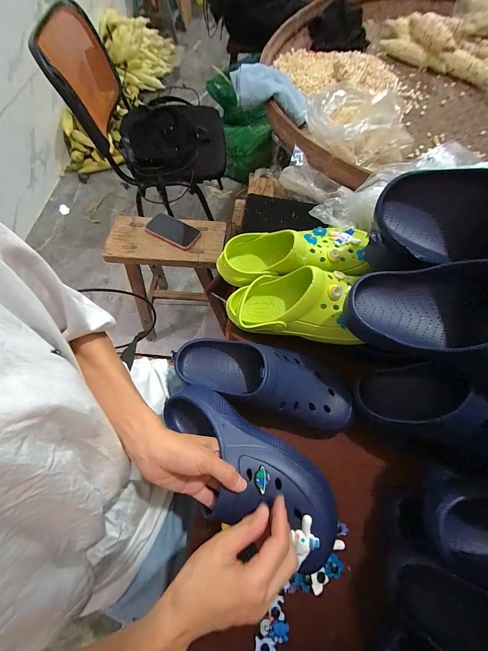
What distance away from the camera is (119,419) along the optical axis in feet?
0.992

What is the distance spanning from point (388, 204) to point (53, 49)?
151.1 cm

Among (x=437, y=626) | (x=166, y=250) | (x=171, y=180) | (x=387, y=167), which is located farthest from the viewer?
(x=171, y=180)

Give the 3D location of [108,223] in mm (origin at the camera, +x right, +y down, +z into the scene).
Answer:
(-835, -629, 1600)

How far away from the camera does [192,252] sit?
0.771 m

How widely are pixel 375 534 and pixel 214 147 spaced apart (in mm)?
1346

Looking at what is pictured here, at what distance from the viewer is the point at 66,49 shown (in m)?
1.041

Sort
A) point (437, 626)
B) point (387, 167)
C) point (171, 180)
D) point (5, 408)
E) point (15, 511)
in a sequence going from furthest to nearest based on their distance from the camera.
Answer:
point (171, 180)
point (387, 167)
point (437, 626)
point (15, 511)
point (5, 408)

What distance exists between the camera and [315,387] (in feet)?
1.295

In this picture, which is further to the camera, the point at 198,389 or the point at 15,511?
the point at 198,389

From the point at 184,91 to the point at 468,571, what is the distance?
7.718ft

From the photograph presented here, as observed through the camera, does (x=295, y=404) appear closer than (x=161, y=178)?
Yes

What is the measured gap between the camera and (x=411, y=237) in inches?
13.79

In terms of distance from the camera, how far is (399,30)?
2.830ft

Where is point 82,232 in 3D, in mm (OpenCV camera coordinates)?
(-960, -552, 1546)

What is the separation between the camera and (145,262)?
2.562 feet

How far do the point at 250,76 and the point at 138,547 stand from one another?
3.470ft

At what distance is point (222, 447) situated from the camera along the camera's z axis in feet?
1.060

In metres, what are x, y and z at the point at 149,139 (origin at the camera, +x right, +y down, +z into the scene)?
(-0.430, -0.845, 1.183)

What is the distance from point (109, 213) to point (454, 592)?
201.2 cm

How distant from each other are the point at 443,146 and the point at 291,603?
104.7 centimetres

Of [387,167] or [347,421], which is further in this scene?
[387,167]

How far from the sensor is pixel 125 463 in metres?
0.310
